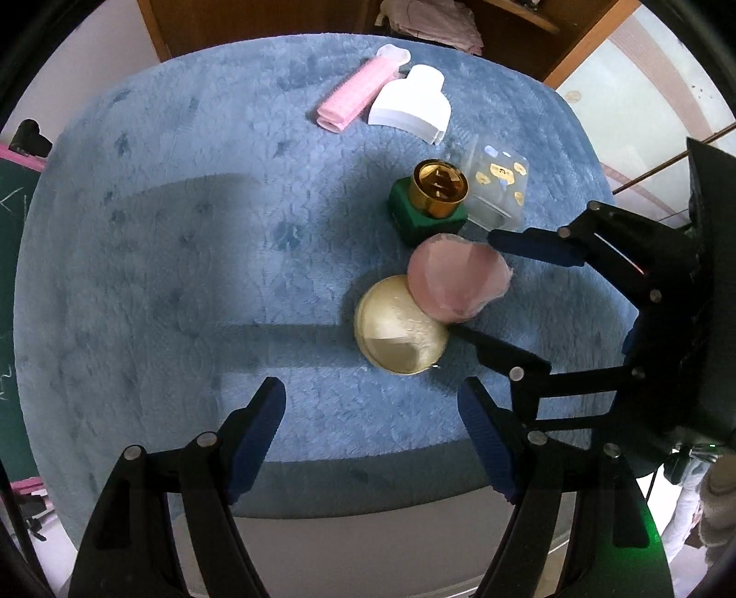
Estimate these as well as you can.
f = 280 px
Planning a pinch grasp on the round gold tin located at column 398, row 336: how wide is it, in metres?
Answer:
Maybe 0.051 metres.
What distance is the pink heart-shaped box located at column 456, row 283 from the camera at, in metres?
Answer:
About 0.135 metres from the camera.
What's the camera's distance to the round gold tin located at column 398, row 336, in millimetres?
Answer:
Roughly 141 millimetres from the viewpoint.
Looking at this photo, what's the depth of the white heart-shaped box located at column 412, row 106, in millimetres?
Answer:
155 millimetres.
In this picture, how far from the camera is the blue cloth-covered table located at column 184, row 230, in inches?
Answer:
Maybe 5.6 inches.
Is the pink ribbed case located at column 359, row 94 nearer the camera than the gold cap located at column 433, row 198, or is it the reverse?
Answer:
The closer one is the gold cap.
